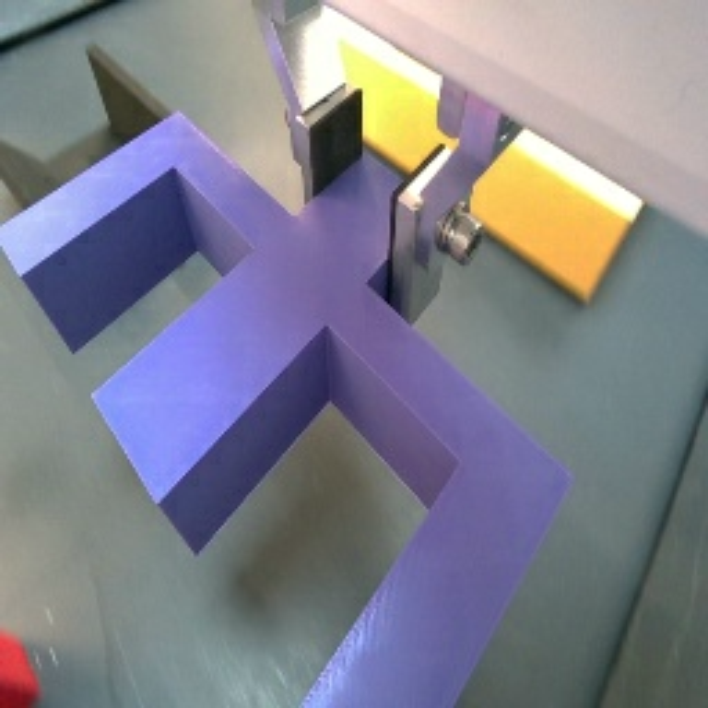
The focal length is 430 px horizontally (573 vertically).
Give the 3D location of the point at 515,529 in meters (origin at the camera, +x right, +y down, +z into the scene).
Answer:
(0.038, 0.030, 0.097)

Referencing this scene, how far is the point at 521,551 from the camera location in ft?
0.311

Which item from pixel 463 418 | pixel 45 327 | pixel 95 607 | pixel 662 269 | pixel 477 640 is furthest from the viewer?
pixel 662 269

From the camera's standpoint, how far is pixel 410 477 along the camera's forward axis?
0.420ft

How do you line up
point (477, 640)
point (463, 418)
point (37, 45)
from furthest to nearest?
point (37, 45) → point (463, 418) → point (477, 640)

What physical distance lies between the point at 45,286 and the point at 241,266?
0.065 metres

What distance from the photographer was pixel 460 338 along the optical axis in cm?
25.0

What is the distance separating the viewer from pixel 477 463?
104 millimetres

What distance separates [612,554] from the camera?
7.74 inches

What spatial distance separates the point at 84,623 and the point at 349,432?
5.12 inches

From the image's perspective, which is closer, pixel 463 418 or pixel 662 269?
pixel 463 418

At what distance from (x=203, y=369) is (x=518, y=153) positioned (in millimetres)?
210

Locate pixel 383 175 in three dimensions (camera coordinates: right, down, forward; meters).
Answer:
(0.013, -0.047, 0.151)

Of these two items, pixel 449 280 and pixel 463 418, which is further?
pixel 449 280

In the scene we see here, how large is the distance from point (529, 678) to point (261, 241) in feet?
0.542

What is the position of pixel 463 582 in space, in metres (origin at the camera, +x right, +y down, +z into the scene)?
(0.025, 0.037, 0.092)

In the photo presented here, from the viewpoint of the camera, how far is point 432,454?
11.3 centimetres

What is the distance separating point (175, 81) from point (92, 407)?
0.788ft

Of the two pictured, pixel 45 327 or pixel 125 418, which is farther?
pixel 45 327

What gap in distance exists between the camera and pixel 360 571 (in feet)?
0.622

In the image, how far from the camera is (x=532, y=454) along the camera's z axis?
10.5cm

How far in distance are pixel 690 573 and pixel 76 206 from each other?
255 mm

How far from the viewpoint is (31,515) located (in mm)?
196
